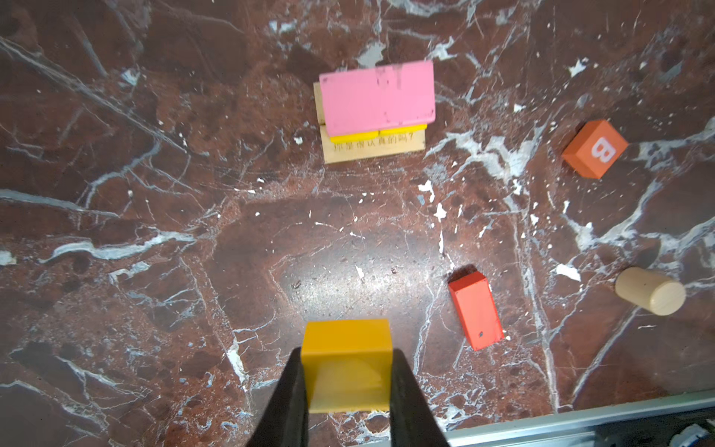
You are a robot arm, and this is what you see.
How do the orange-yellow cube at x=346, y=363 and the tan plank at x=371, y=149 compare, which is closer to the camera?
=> orange-yellow cube
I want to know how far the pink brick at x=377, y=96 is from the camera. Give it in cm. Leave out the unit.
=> 13.5
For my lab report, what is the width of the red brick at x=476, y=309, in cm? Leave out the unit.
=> 3.2
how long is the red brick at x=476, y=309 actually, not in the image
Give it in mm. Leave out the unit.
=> 64
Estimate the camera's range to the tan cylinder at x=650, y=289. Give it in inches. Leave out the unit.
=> 8.2
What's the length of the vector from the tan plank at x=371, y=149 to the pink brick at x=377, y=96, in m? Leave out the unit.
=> 0.051
